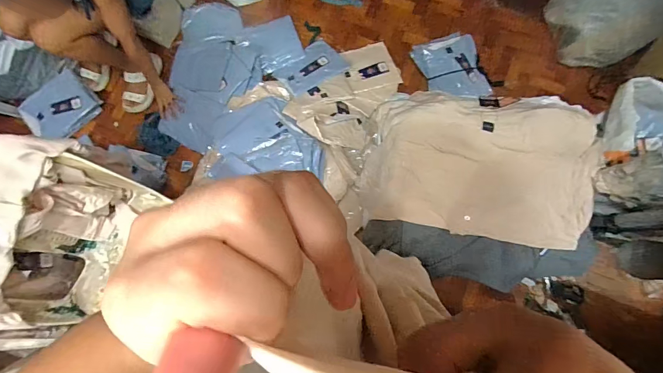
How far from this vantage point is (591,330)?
127.9 cm

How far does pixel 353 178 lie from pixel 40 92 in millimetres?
1254

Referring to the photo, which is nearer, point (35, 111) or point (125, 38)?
point (125, 38)

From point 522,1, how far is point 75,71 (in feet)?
5.64

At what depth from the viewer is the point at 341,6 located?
1.48 metres

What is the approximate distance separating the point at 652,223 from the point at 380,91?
0.88 metres

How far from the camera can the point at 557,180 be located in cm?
80.4

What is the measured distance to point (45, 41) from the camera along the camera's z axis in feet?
3.26

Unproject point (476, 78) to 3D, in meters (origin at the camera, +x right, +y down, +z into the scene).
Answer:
(0.533, -0.401, 1.355)

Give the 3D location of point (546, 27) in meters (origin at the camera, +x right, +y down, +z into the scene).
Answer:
(0.802, -0.597, 1.388)

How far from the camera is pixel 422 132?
79.7 centimetres

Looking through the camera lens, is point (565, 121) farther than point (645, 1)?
No

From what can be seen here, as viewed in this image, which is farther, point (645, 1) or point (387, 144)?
point (645, 1)

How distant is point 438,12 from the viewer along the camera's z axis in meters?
1.49

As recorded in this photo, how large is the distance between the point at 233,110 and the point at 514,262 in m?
1.03

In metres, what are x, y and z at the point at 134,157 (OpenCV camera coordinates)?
(-0.734, -0.108, 1.301)

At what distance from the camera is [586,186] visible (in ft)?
2.65

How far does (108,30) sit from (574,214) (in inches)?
52.97

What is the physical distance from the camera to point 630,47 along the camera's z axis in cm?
131.2

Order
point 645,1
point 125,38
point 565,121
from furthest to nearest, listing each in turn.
point 645,1 → point 125,38 → point 565,121

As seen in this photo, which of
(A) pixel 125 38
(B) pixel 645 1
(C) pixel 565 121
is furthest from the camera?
(B) pixel 645 1

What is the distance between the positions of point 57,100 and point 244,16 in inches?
30.52

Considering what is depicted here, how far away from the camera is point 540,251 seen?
82.5cm
